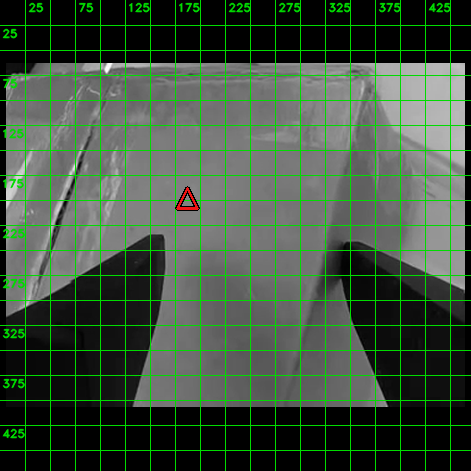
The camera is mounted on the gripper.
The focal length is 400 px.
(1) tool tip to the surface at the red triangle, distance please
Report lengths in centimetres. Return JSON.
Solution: {"result_cm": 3.4}
